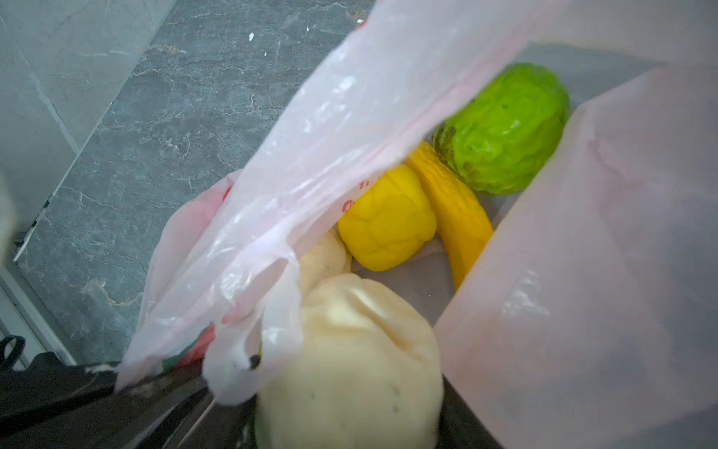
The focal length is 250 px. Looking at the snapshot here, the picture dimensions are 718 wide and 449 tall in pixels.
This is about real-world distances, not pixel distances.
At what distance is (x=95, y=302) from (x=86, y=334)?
31 mm

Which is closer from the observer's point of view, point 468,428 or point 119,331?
point 468,428

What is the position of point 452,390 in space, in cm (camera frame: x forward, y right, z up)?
(7.4, 3.2, -4.6)

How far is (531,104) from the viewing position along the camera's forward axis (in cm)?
14.5

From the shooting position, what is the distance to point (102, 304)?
0.905 ft

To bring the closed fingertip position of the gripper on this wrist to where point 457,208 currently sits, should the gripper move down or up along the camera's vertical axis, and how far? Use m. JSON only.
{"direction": "up", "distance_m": 0.060}

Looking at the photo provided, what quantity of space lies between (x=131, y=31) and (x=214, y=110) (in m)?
0.254

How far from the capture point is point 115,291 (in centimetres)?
27.5

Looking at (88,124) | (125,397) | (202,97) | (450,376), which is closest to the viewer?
(125,397)

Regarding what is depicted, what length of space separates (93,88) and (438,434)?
1.855ft

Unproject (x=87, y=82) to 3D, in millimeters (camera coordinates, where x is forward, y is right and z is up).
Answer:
(371, -379, 196)

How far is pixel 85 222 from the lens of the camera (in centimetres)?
30.7

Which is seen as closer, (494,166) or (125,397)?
(125,397)

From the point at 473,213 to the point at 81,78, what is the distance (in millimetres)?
541

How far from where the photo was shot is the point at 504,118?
15.2 cm

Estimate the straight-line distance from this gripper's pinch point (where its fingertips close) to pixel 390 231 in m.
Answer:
0.089

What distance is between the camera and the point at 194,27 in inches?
12.80

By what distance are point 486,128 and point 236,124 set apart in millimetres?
245

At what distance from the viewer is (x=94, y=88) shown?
380 millimetres

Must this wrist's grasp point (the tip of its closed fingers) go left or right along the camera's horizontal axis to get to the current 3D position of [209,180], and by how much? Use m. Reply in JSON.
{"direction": "left", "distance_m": 0.144}

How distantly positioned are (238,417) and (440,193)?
0.155 metres

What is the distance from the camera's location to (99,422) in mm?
82

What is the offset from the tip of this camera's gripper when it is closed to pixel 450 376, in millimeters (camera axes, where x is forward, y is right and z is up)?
(46, 60, -29)

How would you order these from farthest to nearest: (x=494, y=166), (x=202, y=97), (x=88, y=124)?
(x=88, y=124), (x=202, y=97), (x=494, y=166)

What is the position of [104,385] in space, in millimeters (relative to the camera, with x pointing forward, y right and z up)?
(92, -88, -56)

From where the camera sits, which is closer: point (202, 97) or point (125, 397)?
point (125, 397)

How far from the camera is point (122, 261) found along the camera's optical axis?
11.05 inches
